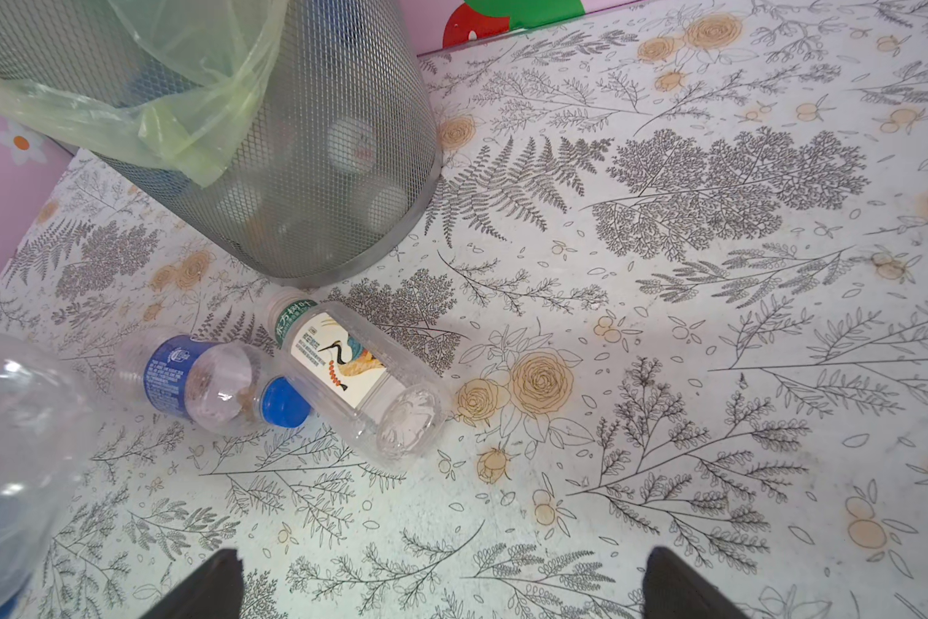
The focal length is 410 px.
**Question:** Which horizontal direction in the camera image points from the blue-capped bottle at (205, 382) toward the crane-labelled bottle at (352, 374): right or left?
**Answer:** right

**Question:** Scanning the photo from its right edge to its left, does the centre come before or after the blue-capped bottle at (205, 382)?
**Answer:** before

